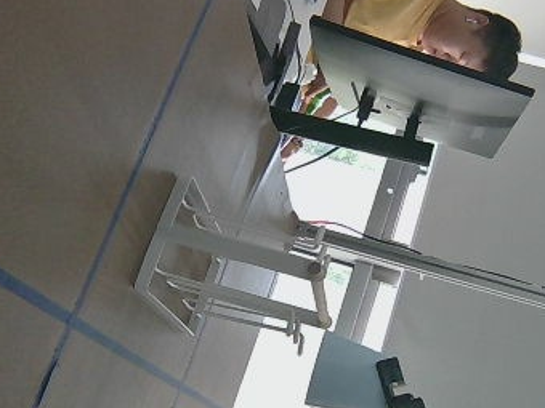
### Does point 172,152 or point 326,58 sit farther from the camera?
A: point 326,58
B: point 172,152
A

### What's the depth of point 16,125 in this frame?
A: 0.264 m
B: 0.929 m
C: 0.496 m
C

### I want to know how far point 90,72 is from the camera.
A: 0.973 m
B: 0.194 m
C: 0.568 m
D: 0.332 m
C

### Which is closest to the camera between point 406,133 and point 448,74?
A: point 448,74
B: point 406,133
A

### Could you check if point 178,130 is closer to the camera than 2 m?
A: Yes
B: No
A

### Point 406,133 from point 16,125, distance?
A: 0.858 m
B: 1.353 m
A

